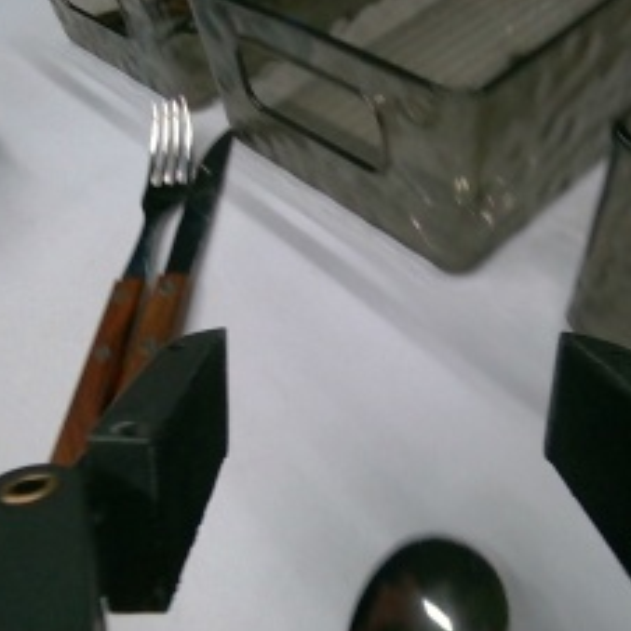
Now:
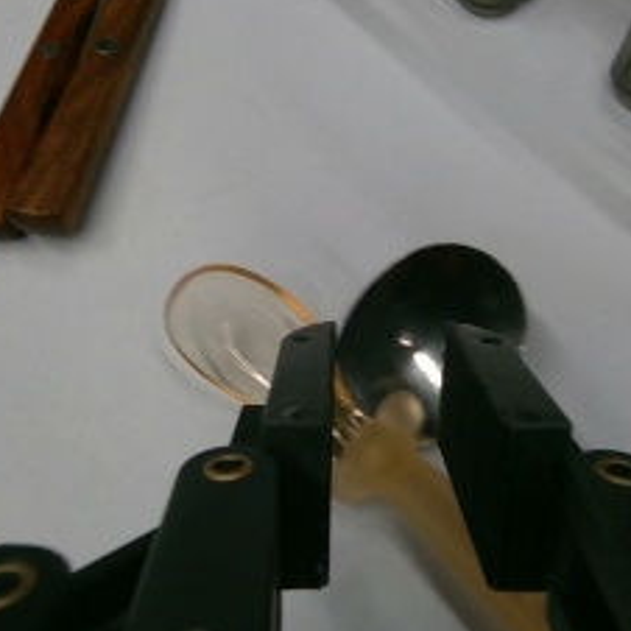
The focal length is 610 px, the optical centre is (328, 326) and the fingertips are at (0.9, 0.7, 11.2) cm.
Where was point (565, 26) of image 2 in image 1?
[524, 275]
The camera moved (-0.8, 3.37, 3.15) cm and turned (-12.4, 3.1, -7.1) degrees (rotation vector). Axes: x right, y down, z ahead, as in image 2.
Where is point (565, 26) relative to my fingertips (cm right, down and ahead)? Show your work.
Match in image 1: (524, 275)
Lens distortion: small
Corrected for the turn = (524, 275) rotated by (12.4, -3.1, 7.1) degrees = (508, 163)
Shift in y = 163 - 26 = 137 px
Pixels from centre = 163 - 326 = -163 px
Depth = (focal length * move down - pixels from centre * move ahead) / shift = (610 * 3.37 - (-163) * 3.15) / 137 = (2055.7 - (-513.45)) / 137 = 2569.15 / 137 = 18.8 cm
Right of the camera: about 7.4 cm
Down from the camera: about -9.4 cm
From the fingertips = (right, down, depth) - fingertips = (7.4, -9.4, 18.8) - (0.9, 0.7, 11.2) = (6.5, -10.1, 7.6) cm
Between the fingers? no
